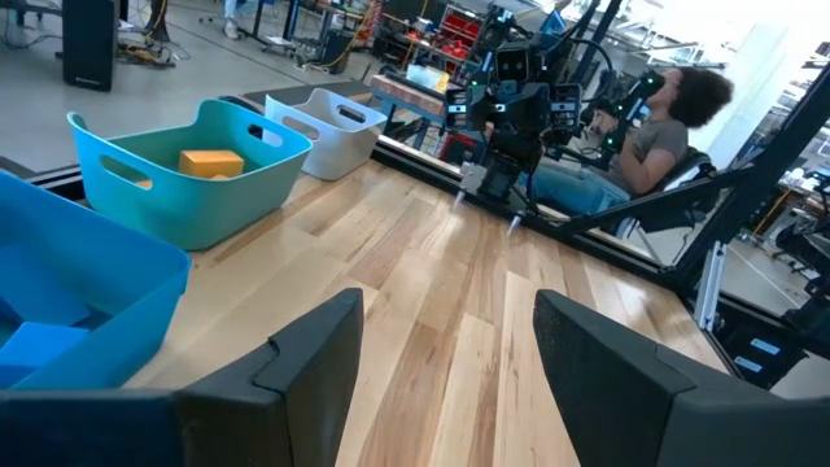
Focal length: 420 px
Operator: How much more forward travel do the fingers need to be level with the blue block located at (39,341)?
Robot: About 3.4 in along the axis.
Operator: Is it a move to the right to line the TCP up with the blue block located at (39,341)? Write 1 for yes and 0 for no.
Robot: 0
